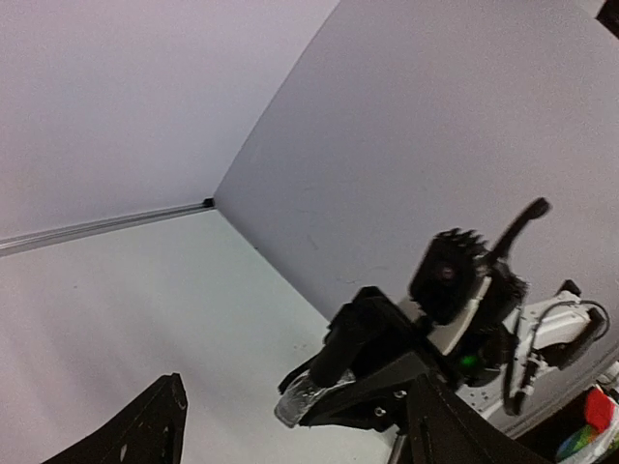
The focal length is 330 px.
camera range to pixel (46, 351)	13.2 inches
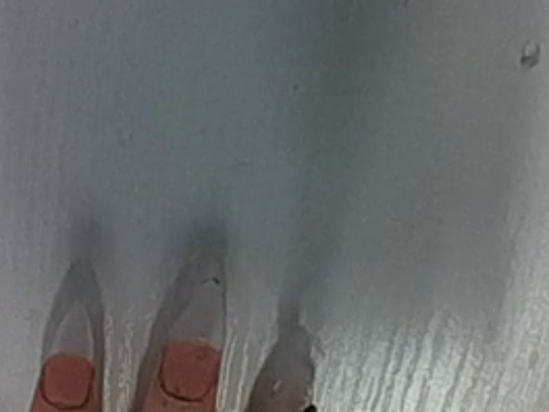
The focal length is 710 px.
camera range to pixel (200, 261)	5.5 inches
